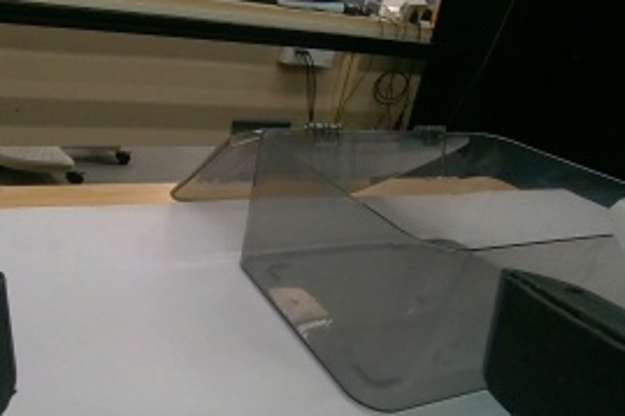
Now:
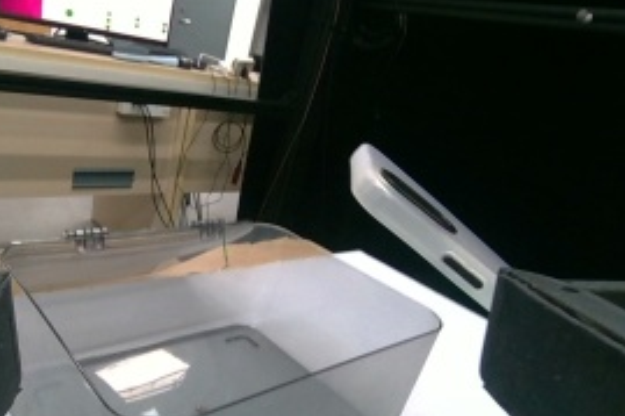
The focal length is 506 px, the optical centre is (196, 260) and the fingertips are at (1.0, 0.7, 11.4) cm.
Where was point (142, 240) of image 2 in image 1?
[372, 138]
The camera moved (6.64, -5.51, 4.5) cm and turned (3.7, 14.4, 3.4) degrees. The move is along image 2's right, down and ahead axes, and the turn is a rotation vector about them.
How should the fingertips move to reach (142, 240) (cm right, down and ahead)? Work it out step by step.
Match in image 1: (372, 138)
Lens distortion: small
Corrected for the turn = (372, 138) rotated by (-3.7, -14.4, -3.4) degrees = (231, 172)
Parallax in x = 231 - 142 = 89 px
Pixels from centre = 231 - 196 = 35 px
Depth = (focal length × move right - pixels from centre × move ahead) / parallax = (506 × 6.64 - 35 × 4.5) / 89 = (3359.84 - 157.5) / 89 = 3202.34 / 89 = 36.0 cm
Right of the camera = (x - centre x) × depth / focal length = (142 - 196) × 36.0 / 506 = -3.8 cm
Down from the camera = (y - centre y) × depth / focal length = (240 - 260) × 36.0 / 506 = -1.4 cm
From the fingertips = (right, down, depth) - fingertips = (-3.8, -1.4, 36.0) - (1.0, 0.7, 11.4) = (-4.8, -2.1, 24.6) cm
Between the fingers? no
